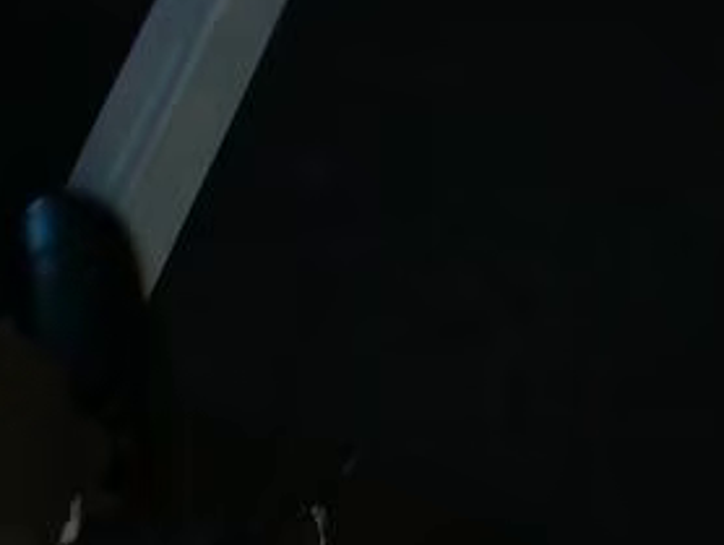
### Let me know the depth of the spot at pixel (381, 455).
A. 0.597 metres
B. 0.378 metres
A.

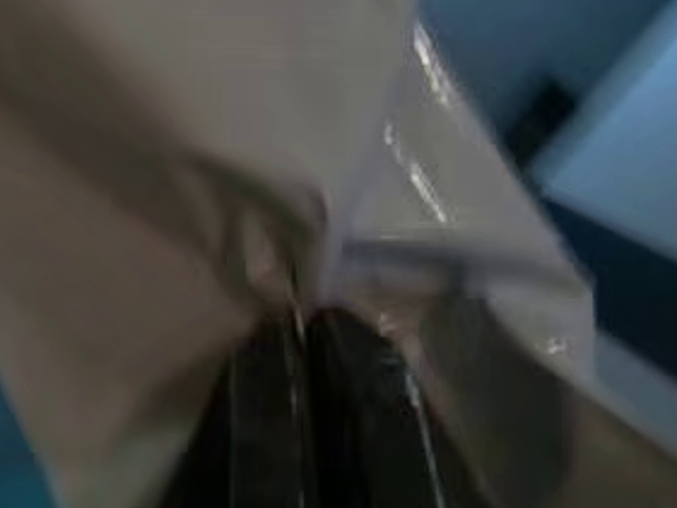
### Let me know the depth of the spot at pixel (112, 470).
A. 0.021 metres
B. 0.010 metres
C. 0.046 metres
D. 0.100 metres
D.

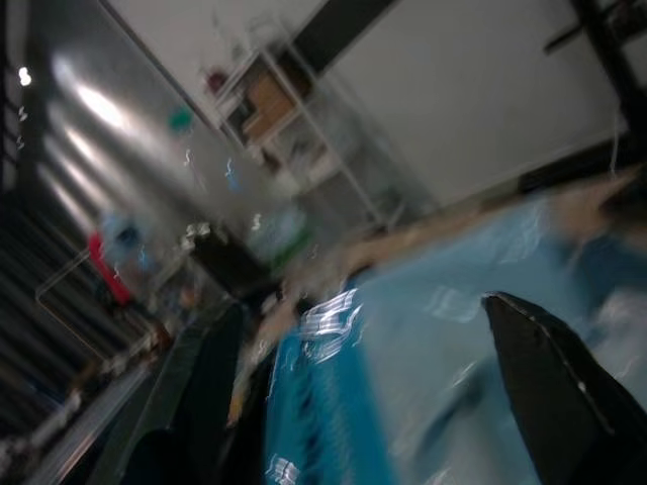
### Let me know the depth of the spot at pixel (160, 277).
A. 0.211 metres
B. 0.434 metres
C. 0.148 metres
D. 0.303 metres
B.

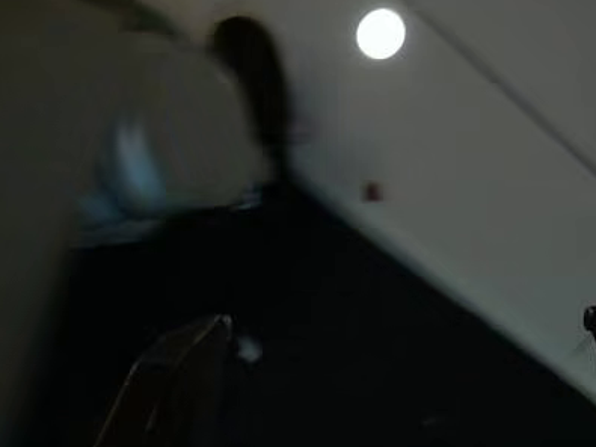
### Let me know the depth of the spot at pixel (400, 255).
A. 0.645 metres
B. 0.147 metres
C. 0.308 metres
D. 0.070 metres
A.

